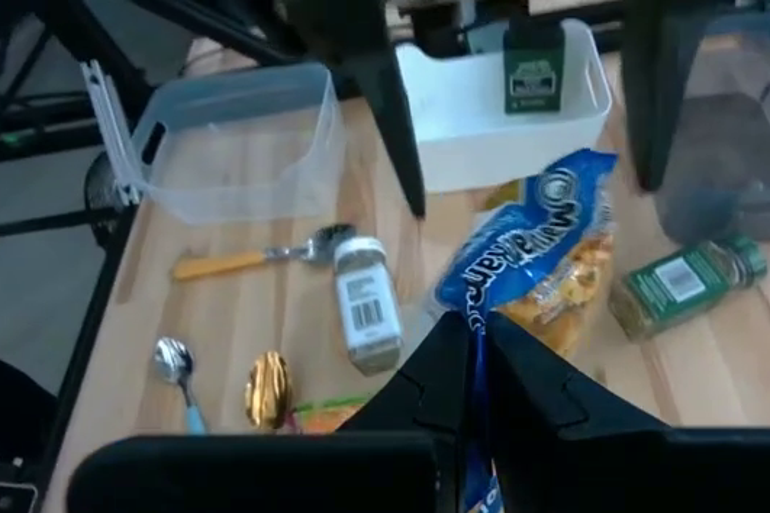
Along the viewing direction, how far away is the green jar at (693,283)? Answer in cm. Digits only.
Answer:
33.9
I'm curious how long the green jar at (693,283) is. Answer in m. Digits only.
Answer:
0.116
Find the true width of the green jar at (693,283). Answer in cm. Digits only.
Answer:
4.6
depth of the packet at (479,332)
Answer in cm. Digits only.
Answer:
9.7
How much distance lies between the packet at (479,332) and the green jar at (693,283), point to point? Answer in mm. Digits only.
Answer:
300
